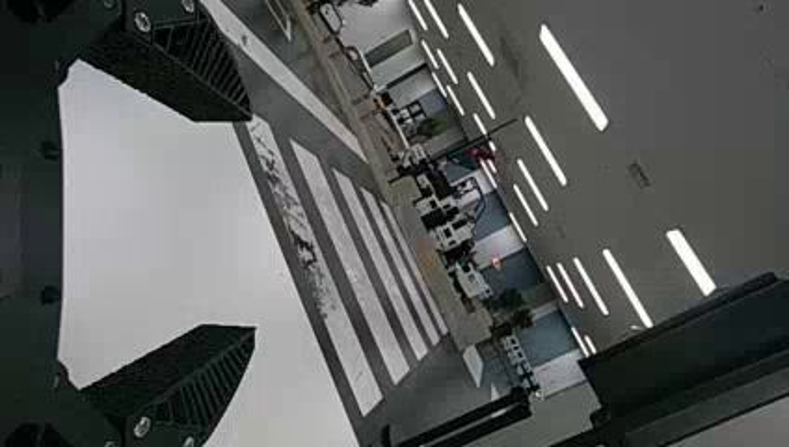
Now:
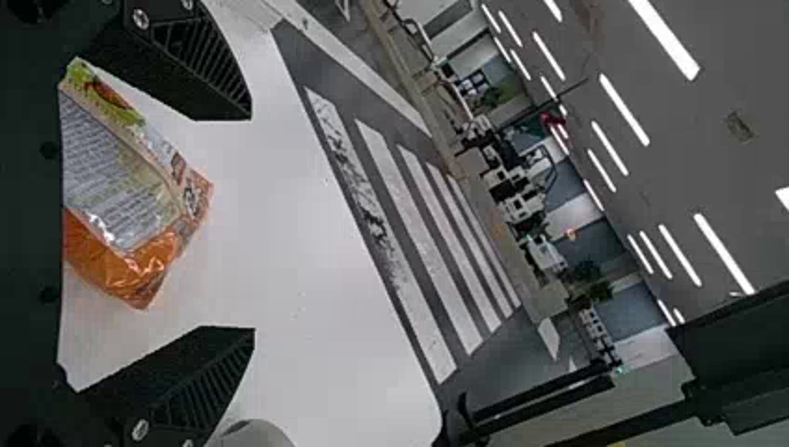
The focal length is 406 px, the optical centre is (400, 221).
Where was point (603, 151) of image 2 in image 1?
[527, 188]
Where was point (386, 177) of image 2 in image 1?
[319, 201]
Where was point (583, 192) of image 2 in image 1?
[508, 224]
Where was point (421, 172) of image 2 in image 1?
[355, 196]
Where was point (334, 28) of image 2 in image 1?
[274, 48]
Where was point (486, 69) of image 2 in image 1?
[423, 101]
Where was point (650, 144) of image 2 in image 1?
[567, 184]
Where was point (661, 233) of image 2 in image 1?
[575, 266]
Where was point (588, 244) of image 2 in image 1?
[512, 274]
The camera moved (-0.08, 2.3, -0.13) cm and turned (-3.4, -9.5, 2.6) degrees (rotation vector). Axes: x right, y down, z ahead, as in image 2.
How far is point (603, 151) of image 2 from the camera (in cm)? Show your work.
Same point in image 1: (527, 188)
Lens distortion: small
Corrected for the turn = (527, 188) rotated by (3.4, 9.5, -2.6) degrees = (605, 153)
Shift in x = 605 - 603 = 2 px, too small to triangulate
Depth: about 875.8 cm
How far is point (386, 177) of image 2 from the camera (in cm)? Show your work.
Same point in image 1: (319, 201)
Lens distortion: small
Corrected for the turn = (319, 201) rotated by (3.4, 9.5, -2.6) degrees = (386, 179)
Shift in y = 179 - 177 = 2 px, too small to triangulate
Depth: about 356.0 cm
